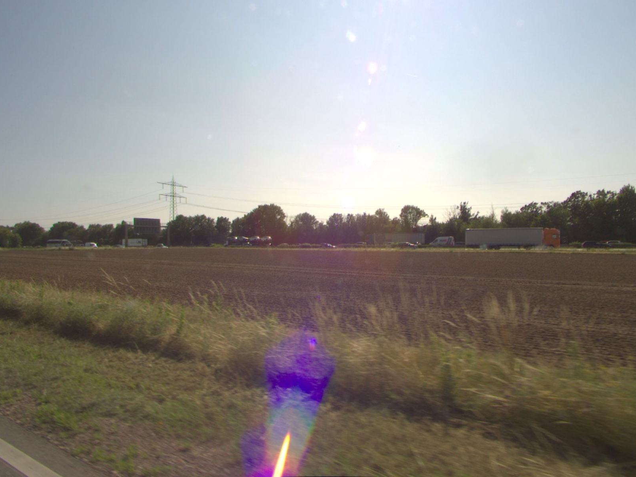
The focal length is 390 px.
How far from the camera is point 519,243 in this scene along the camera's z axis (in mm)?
73124

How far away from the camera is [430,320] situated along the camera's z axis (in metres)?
11.1

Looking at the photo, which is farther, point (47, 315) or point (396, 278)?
point (396, 278)

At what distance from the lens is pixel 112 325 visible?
23.1ft

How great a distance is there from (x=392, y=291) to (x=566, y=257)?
150 ft

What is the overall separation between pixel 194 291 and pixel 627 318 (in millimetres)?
15414

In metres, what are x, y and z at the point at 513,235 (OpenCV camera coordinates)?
(37.34, -0.64, 73.59)

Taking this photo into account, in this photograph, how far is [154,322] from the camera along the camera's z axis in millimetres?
6741

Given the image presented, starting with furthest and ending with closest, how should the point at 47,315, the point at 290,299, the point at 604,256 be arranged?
1. the point at 604,256
2. the point at 290,299
3. the point at 47,315

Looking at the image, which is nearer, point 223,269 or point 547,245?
point 223,269

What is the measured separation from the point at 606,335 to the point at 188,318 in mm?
9692

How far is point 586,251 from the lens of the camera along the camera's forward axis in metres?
60.1

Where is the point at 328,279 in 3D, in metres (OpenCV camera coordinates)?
(0.66, 2.33, 23.12)

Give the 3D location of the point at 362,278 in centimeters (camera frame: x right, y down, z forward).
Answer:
(281, 239, 2432)

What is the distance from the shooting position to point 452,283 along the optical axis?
70.4ft

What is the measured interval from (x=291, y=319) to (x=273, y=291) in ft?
21.2

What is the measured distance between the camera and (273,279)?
73.3 ft

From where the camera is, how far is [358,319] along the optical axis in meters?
11.2

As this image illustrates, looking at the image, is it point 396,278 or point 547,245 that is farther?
point 547,245

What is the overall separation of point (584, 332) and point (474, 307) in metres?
4.08

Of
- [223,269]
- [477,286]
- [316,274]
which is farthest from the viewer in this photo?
[223,269]

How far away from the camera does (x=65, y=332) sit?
756 centimetres

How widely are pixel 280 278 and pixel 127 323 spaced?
53.0 ft
